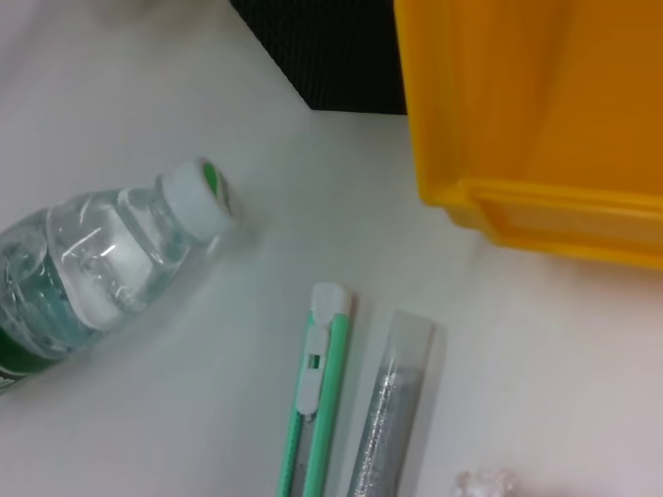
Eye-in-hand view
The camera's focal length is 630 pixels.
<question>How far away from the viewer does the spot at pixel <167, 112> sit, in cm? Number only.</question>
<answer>32.3</answer>
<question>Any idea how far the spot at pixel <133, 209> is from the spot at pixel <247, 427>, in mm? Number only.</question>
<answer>96</answer>
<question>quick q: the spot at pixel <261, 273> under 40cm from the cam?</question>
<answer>Yes.</answer>
